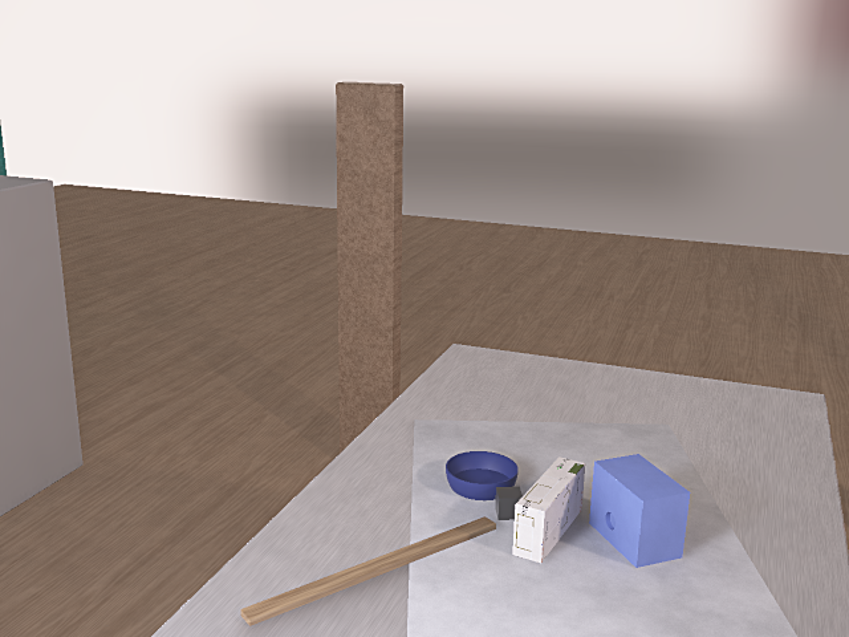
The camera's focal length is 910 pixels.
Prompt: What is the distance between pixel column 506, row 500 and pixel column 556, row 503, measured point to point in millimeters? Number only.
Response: 68

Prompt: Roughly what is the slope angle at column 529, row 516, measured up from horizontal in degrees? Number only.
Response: 89

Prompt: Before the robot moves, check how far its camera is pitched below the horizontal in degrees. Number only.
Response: 18

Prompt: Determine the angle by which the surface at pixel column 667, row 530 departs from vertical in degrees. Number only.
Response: 0

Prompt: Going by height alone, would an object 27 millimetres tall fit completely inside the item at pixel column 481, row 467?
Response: No.

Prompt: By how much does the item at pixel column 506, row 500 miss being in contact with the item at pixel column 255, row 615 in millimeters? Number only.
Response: 13

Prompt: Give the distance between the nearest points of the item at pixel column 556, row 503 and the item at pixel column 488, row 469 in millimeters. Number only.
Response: 43

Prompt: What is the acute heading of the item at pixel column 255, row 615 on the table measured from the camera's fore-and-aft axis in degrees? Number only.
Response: 53

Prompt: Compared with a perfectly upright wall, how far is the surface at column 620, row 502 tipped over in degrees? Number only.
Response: 0

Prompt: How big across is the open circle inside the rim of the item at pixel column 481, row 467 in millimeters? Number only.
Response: 72

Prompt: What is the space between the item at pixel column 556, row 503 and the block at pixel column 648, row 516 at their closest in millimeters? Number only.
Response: 15

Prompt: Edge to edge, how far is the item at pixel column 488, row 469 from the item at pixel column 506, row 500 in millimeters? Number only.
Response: 10

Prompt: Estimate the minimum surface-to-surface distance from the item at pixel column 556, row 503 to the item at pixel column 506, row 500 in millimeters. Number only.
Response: 17

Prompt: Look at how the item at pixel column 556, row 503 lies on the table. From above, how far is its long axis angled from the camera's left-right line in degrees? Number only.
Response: 61

